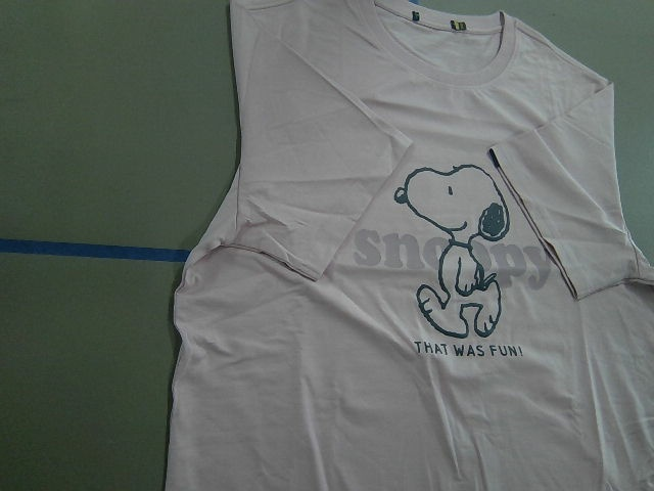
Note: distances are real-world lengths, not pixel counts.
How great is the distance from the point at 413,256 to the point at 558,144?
22.5 cm

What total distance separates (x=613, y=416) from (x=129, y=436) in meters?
0.428

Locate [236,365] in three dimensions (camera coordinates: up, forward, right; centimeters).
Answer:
(-9.1, 36.7, -7.0)

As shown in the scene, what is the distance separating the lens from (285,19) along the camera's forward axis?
1.513ft

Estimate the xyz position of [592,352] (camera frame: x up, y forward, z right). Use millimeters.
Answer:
(-101, 461, 257)

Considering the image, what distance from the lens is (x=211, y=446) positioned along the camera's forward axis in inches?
13.73

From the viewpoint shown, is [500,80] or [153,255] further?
[500,80]

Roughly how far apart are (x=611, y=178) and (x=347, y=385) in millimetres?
376

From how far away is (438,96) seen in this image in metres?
0.489

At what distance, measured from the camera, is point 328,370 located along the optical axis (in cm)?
38.5

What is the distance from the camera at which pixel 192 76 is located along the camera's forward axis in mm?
420

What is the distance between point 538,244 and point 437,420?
204 mm

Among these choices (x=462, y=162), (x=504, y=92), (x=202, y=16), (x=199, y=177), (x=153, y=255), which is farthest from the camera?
(x=504, y=92)

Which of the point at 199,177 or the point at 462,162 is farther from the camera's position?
the point at 462,162

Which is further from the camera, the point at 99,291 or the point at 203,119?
the point at 203,119

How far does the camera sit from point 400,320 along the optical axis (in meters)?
0.414

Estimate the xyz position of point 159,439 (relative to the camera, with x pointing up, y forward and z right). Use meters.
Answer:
(-0.137, 0.342, -0.121)

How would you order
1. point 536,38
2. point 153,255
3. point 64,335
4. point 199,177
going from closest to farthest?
point 64,335 → point 153,255 → point 199,177 → point 536,38

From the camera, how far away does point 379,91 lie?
0.470 m

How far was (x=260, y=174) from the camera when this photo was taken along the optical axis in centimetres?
41.2

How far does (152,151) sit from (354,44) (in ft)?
0.745

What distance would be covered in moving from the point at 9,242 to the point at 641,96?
678mm

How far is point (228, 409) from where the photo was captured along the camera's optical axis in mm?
358
